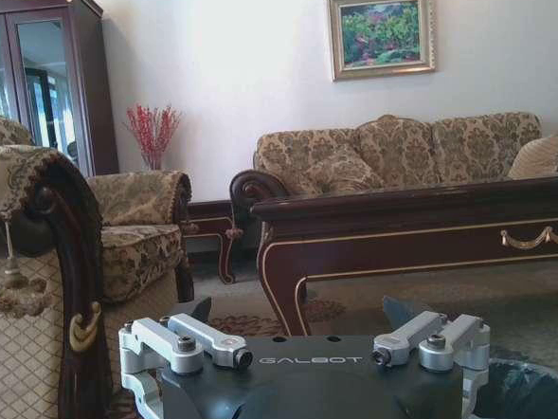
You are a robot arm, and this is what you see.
I'm wondering how far the spot at 201,74 is from the spot at 475,290. Measure in inches.
97.0 inches
Camera distance of the spot at 225,9? Measure in inches.
116.4 inches
Compared to the spot at 15,418, how much farther from the lens is the spot at 475,290? Measure in inches.
38.1 inches
camera to the spot at 532,398 distance pls
Measure in inches.
19.6 inches
Estimate how far from the lens the spot at 94,285 is. Measure in inches.
34.4 inches
How far back from the lens is the spot at 201,74? Measure in inches.
117.7 inches
What's the distance to the spot at 135,238 from the camera position? Measure in inches.
42.6 inches
Please determine how far apart the spot at 94,285 and the spot at 532,398 are. Measure in inches.
34.3 inches
